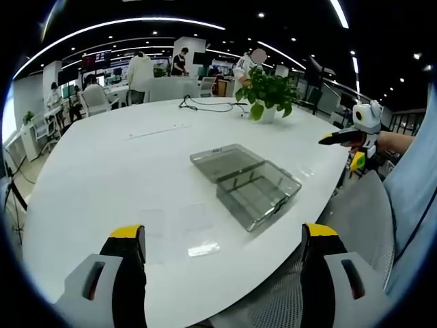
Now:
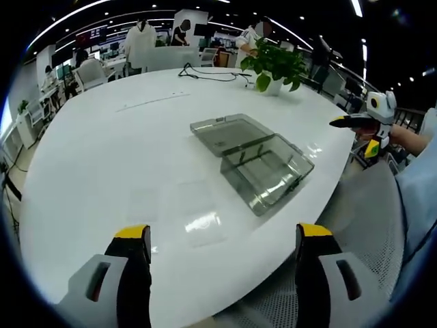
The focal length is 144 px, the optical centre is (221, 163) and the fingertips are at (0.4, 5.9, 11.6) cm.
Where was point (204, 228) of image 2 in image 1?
[202, 245]
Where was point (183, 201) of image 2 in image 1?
[183, 222]
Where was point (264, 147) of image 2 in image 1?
[255, 173]
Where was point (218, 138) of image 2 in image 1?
[214, 167]
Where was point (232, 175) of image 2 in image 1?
[226, 198]
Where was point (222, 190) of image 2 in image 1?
[217, 212]
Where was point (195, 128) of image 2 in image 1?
[194, 158]
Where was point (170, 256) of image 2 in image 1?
[171, 269]
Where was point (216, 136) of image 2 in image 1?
[212, 165]
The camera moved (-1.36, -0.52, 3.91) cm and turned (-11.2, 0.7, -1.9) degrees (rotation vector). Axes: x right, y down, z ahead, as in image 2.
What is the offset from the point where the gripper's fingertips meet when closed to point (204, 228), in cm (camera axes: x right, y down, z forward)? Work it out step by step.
Match in image 1: (202, 245)
Lens distortion: too large to triangulate
Depth ≈ 18.7 cm
Right of the camera ≈ -2.4 cm
Down from the camera ≈ 9.2 cm
Offset = (right, down, depth) - fingertips = (-2.4, 9.2, 18.7) - (0.4, 5.9, 11.6) = (-2.8, 3.3, 7.1) cm
Between the fingers? no
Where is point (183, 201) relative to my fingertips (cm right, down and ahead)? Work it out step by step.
Match in image 1: (183, 222)
Lens distortion: too large to triangulate
Depth ≈ 21.1 cm
Right of the camera ≈ -5.9 cm
Down from the camera ≈ 5.8 cm
Offset = (right, down, depth) - fingertips = (-5.9, 5.8, 21.1) - (0.4, 5.9, 11.6) = (-6.3, -0.1, 9.5) cm
Between the fingers? no
